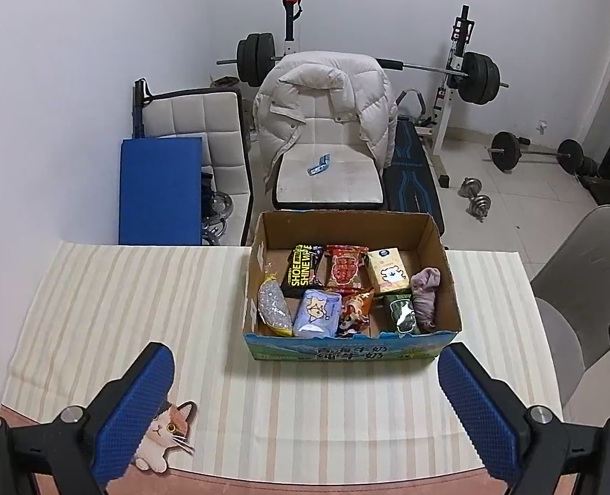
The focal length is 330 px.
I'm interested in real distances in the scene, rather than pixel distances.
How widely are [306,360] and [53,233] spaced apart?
0.714 meters

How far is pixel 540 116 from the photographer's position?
2.011 m

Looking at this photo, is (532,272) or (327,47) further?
(327,47)

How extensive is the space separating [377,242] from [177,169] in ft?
2.415

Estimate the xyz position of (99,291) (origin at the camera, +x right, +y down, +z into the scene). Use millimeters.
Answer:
(-461, 98, 633)

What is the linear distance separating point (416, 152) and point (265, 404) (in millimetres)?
1715

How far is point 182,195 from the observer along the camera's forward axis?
41.20 inches

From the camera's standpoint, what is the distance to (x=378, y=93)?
1.257 m

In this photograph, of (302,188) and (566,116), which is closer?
(302,188)

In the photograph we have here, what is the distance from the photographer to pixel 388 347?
486 mm

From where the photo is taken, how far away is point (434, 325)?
55.1 centimetres

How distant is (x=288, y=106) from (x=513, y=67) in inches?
70.00

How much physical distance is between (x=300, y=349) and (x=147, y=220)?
78.2cm

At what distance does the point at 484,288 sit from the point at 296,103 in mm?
1059

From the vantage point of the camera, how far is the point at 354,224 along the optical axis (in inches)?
25.04

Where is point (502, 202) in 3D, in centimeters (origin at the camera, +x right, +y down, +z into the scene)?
(128.7, -29.5, 185.7)

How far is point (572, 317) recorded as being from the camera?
83.8 centimetres

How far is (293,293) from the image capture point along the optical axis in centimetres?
61.3

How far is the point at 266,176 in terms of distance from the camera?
1488 mm

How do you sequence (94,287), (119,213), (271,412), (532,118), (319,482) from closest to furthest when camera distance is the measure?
(319,482)
(271,412)
(94,287)
(119,213)
(532,118)

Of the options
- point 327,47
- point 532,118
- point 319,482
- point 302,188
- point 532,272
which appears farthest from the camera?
point 532,118

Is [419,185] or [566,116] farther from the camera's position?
[566,116]

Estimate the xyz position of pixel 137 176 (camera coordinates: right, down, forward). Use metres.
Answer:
(-0.569, -0.243, 1.002)
